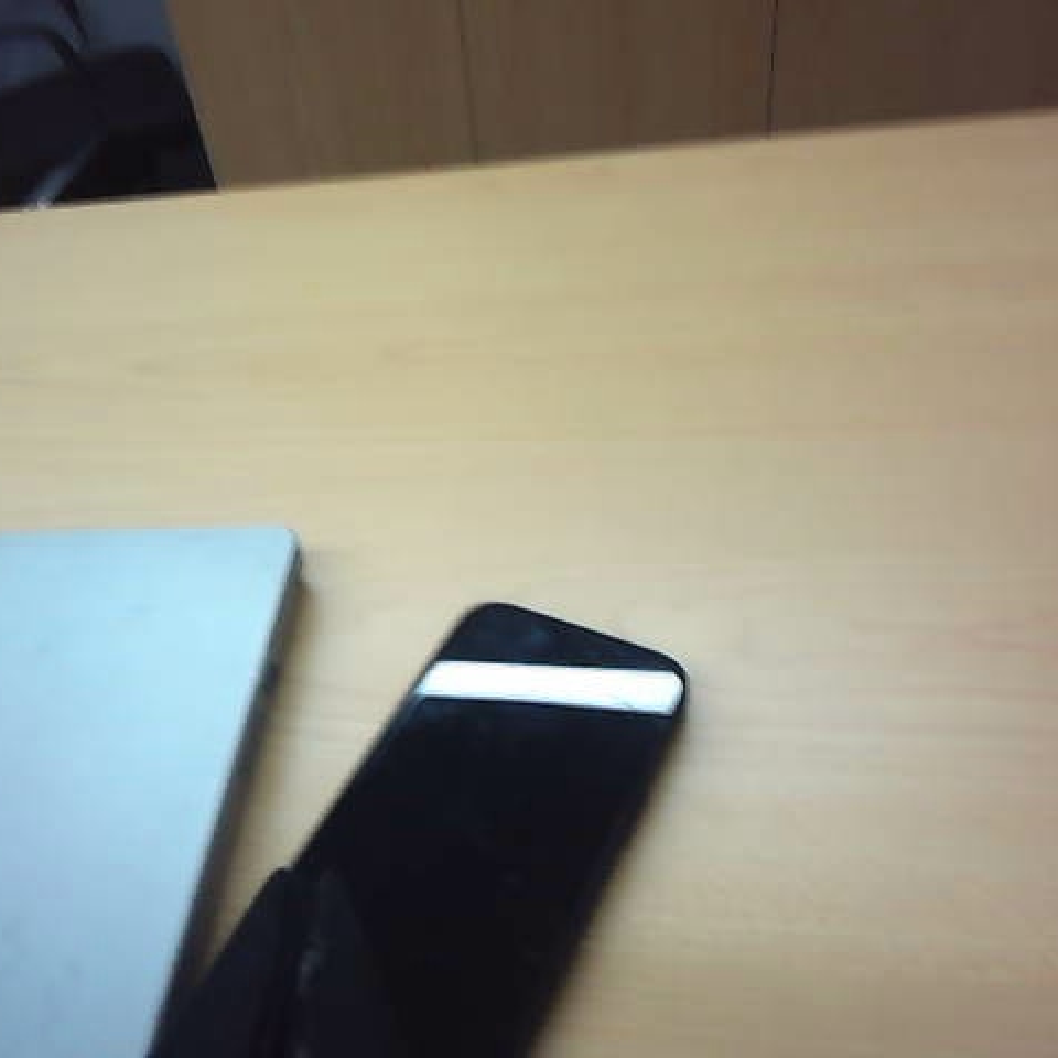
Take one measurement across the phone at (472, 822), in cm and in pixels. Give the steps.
Actual size ≈ 7.9 cm
Edge pixels: (360, 768), (602, 885)
Apparent size = √((602 - 360)² + (885 - 768)²) = 269 px
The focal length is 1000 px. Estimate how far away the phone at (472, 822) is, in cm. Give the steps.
Distance from the camera = focal length × actual size / apparent size = 1000 × 7.9 / 269 = 29.4 cm
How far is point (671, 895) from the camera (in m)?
0.275
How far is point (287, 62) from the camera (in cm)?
179.0
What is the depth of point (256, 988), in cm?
8.1
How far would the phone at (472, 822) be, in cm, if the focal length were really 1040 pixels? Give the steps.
Distance from the camera = focal length × actual size / apparent size = 1040 × 7.9 / 269 = 30.5 cm
